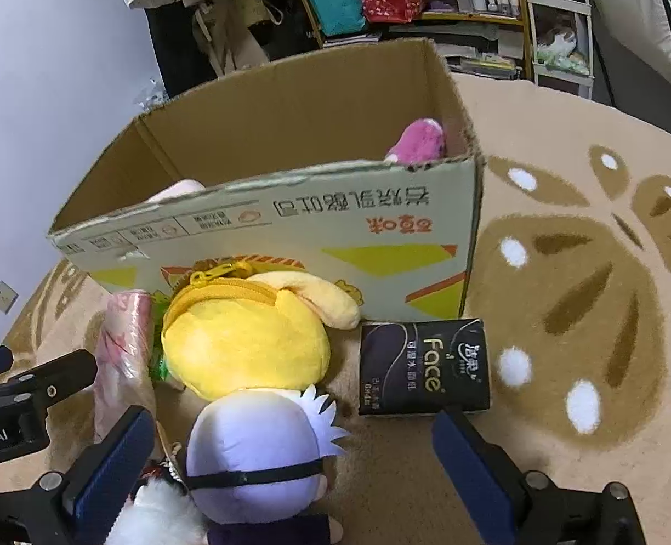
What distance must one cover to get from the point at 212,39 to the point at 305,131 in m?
1.00

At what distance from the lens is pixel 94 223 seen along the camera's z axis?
139mm

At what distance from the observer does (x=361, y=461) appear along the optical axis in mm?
150

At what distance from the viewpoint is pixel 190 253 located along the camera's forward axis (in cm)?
15.8

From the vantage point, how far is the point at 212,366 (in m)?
0.14

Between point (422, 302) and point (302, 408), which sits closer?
point (302, 408)

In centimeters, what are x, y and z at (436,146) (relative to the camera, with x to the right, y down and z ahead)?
(6.3, -7.8, 19.2)

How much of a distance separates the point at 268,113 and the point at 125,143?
4.85 inches

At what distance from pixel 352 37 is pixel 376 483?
3.848 ft

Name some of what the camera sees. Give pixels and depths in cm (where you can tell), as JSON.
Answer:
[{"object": "round beige rug", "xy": [569, 469]}, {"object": "black tissue pack", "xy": [424, 368], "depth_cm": 15.3}, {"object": "lavender-headed doll", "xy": [262, 452], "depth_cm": 11.9}, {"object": "pink plush", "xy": [421, 140], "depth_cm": 19.2}, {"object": "cardboard box", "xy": [295, 222], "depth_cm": 13.2}]

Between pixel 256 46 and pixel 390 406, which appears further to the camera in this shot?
pixel 256 46

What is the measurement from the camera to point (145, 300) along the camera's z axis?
177mm

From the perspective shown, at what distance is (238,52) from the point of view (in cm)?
96.0

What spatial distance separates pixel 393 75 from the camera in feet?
0.67

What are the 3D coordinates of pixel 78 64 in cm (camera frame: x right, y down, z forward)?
(-84.5, -77.7, 75.7)

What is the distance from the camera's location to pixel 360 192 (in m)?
0.12

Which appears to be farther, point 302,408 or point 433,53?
point 433,53

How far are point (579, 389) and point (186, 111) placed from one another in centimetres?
33.4
